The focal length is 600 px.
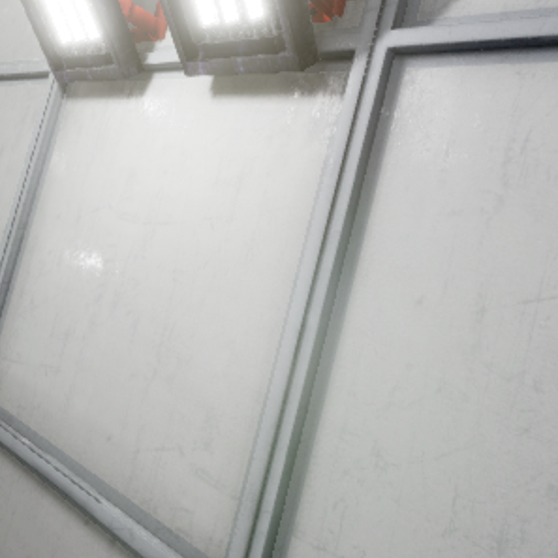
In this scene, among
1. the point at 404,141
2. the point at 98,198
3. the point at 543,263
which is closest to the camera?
the point at 543,263

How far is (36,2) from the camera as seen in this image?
107 inches

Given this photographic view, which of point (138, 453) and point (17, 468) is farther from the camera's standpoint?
point (17, 468)

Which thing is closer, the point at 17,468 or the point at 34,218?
the point at 17,468

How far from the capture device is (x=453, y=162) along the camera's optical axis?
1.76m

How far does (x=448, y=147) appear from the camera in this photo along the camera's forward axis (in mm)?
1777

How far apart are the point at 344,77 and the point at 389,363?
38.6 inches

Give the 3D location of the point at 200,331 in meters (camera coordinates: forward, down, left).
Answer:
(2.27, 0.19, 0.30)

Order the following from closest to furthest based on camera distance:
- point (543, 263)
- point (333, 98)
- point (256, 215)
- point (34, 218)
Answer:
point (543, 263) < point (333, 98) < point (256, 215) < point (34, 218)

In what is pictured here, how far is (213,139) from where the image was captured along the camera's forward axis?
2397 millimetres

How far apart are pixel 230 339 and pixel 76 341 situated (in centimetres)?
93

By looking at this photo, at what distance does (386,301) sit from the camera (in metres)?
1.83

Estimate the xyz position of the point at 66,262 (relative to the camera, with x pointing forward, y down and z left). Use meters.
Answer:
(2.89, -0.09, 1.03)

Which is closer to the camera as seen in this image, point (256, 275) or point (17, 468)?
point (256, 275)

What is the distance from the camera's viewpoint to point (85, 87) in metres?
3.06

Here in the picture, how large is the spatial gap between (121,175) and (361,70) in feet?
4.26

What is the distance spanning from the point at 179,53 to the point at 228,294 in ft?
3.17

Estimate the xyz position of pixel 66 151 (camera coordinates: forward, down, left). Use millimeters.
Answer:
(3060, -676, 1113)

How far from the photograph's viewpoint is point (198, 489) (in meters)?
2.15

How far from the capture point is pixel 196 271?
233 cm

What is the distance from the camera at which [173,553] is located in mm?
2145

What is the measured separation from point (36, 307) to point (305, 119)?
5.62 ft

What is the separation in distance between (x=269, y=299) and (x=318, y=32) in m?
0.99
